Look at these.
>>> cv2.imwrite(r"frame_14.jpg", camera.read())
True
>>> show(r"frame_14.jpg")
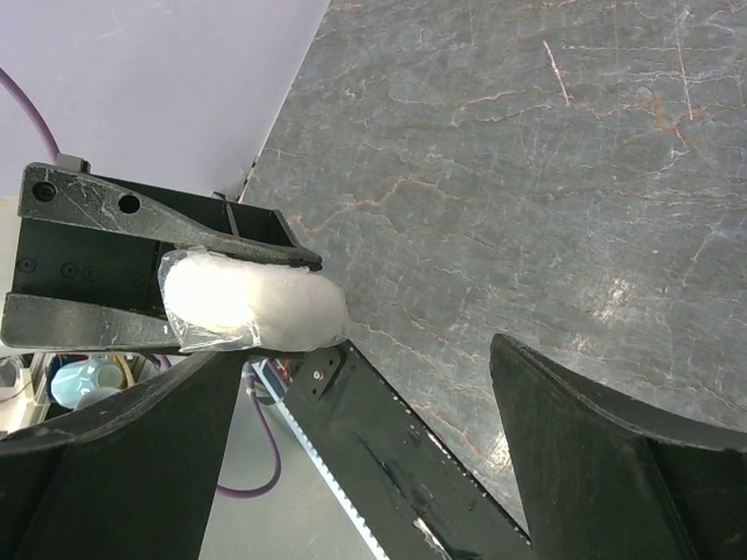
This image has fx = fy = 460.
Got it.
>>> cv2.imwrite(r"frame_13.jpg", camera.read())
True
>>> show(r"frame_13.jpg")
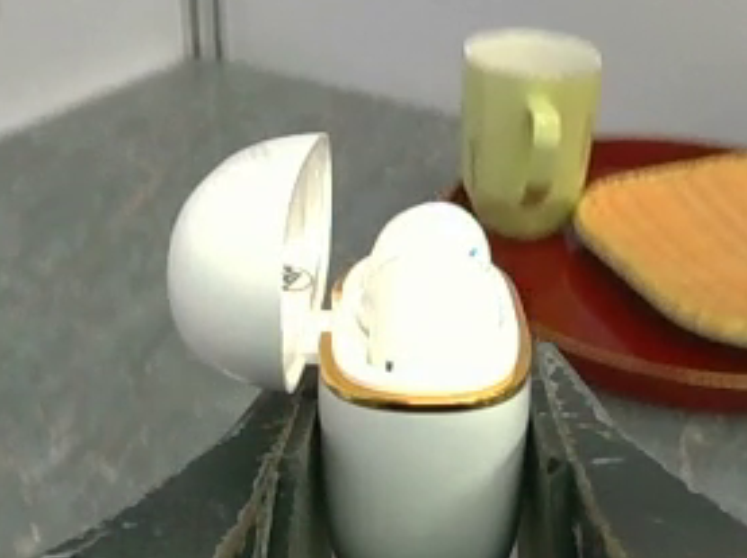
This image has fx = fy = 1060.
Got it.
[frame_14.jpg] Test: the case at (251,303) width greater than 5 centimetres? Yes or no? no
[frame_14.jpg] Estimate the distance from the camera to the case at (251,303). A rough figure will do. I'd say 13 centimetres.
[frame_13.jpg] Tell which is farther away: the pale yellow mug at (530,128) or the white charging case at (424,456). The pale yellow mug is farther.
